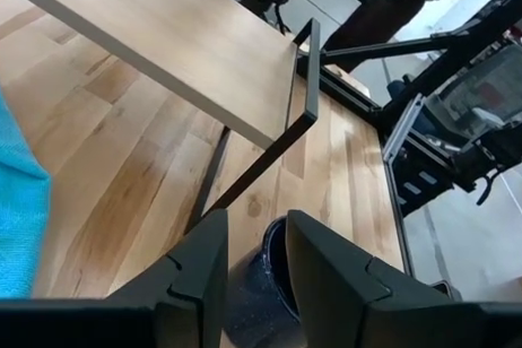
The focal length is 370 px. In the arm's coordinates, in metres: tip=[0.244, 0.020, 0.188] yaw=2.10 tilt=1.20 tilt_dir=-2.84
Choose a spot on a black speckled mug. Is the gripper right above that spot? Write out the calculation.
Black speckled mug: at (263, 330)
Where the gripper would land: below the image
Offset right in the image: about 0.112 m
Offset up in the image: about 0.043 m
Image right, in the arm's axes = (cos(yaw), sin(yaw)) = (cos(2.10), sin(2.10)) = (-0.505, 0.863)
Image up, in the arm's axes = (-sin(yaw), cos(yaw)) = (-0.863, -0.505)
Move = offset right * image right + offset up * image up = 0.112 * (-0.505, 0.863) + 0.043 * (-0.863, -0.505) = (-0.094, 0.075) m
Target = tip + move = (0.244, 0.020) + (-0.094, 0.075) = (0.150, 0.095) m
Distance to move = sqrt((-0.094)^2 + 0.075^2) = 0.120 m
Lined up (within 0.02 m)? 0.120 >= 0.02, so no
